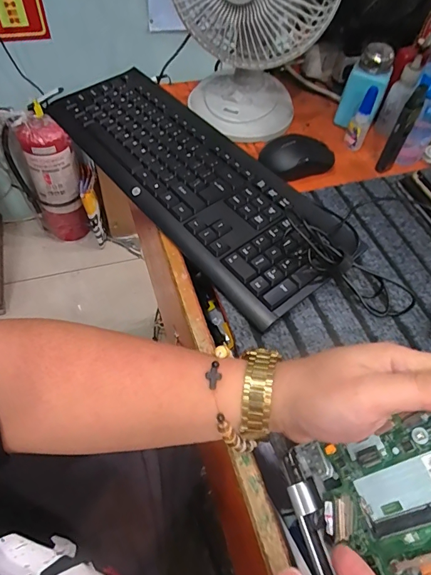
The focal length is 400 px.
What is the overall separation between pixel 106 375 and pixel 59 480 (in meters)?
0.225

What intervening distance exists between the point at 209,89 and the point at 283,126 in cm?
11.5

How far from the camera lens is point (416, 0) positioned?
1.704 feet

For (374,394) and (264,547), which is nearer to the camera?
(374,394)

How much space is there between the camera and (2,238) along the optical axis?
1.421 meters

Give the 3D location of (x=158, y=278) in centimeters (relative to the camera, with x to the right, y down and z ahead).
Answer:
(-7.1, -1.1, 49.4)

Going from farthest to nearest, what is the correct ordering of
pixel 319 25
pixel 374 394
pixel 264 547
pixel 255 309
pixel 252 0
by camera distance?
1. pixel 319 25
2. pixel 252 0
3. pixel 255 309
4. pixel 264 547
5. pixel 374 394

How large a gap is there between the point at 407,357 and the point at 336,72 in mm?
531

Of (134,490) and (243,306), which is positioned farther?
(134,490)

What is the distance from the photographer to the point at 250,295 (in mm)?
375

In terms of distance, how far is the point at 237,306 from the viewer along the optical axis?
38.1cm

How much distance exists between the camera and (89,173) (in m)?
1.283

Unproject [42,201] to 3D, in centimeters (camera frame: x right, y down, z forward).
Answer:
(-55.5, -27.6, 126.8)

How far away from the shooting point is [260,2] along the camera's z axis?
1.344 ft

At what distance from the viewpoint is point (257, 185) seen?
0.454 meters

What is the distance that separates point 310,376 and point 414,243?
0.868 ft

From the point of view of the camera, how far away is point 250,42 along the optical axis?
45.8cm

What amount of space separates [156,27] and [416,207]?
90.9cm

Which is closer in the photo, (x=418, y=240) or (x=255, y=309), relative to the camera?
(x=255, y=309)

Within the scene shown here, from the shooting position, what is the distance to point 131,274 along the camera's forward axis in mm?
1323

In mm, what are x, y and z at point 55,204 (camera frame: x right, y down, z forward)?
(-517, -268, 1279)

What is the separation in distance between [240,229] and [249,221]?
15 mm

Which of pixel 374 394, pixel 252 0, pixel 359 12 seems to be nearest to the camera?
pixel 374 394
